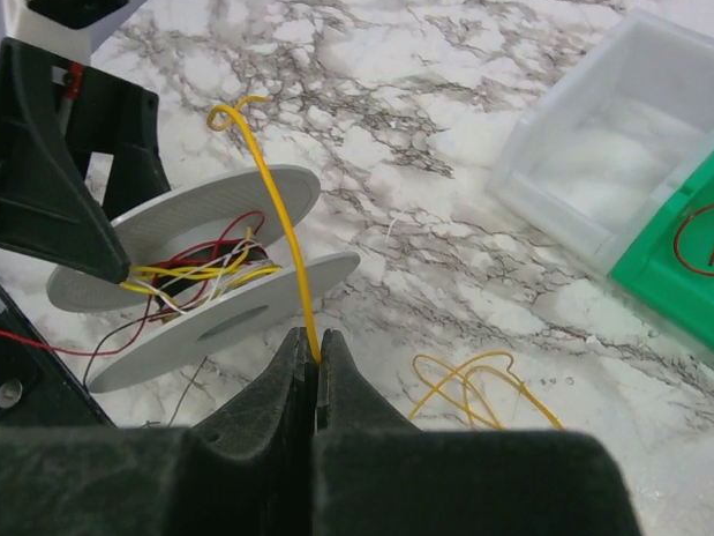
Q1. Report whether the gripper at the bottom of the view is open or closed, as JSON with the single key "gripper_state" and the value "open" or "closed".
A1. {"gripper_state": "closed"}

Q2. From where this photo was taken, how far away is the spot at pixel (660,272)? I need it in centimeters.
A2. 35.6

Q3. how much farther is the spot at pixel (654,314) compared to the spot at pixel (399,448)
I need it in centimeters.
A3. 35.6

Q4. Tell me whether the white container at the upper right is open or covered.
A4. The white container is open at the top, with no lid on it.

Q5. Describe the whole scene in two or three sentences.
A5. A black gripper at the bottom of the view pinches a yellow wire above a white and grey marbled surface. On the left, another black gripper is at a grey spool wound with red, yellow, white and black wires. A loose tangle of yellow wire lies on the surface, and a white container and a green one holding a red wire are on the right.

Q6. What distance separates the spot at pixel (590,392) from the camera? I need it in centimeters.
A6. 37.6

Q7. The loose yellow coil located at (475,381) — depth? I need it in centimeters.
A7. 39.7

